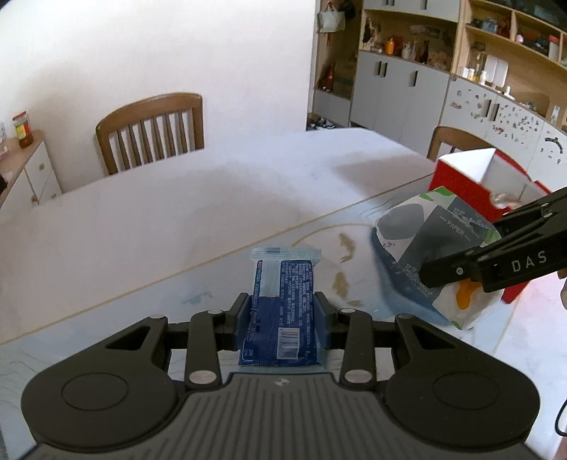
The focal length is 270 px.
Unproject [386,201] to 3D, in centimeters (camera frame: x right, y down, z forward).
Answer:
(17.5, -5.8, 41.4)

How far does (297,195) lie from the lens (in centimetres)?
41.0

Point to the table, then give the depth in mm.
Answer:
[149,226], 340 mm

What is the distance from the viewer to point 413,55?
1.853 m

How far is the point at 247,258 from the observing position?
0.307 metres

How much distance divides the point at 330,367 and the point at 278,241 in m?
0.170

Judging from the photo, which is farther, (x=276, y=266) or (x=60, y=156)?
(x=60, y=156)

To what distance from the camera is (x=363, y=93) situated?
7.489ft

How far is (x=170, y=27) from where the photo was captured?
0.728m

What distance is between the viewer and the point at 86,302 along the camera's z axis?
0.238m

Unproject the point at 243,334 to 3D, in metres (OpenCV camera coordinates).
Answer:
(-0.017, 0.046, 0.118)

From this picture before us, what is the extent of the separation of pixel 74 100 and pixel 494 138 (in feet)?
8.037

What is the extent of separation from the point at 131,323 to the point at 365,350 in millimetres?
244

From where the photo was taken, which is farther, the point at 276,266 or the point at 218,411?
the point at 276,266

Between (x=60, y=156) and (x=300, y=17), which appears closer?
(x=60, y=156)

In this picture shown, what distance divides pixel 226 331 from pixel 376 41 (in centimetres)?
296.5

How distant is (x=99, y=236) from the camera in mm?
319

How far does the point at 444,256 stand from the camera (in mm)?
160
